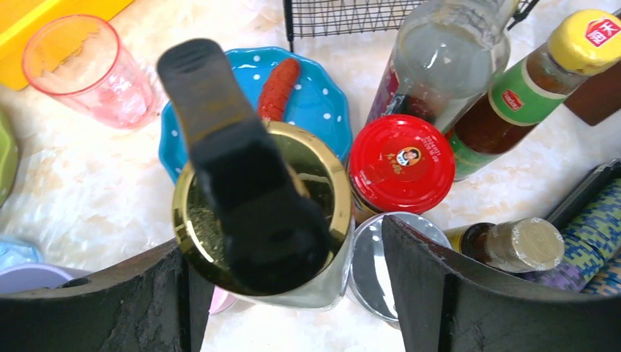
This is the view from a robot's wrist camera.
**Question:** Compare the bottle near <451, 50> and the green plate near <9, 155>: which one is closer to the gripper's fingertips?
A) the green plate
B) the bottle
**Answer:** B)

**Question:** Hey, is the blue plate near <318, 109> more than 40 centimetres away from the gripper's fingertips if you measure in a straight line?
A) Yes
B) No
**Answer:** B)

